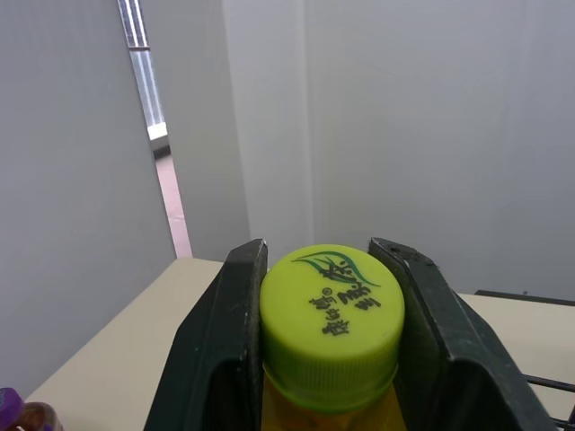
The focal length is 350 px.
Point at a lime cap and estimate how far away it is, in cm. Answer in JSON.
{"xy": [332, 309], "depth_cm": 7.0}
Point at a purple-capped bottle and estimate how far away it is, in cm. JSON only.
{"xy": [19, 415], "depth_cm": 28.9}
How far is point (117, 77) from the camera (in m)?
0.734
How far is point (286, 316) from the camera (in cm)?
6.9
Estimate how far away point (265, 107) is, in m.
0.875
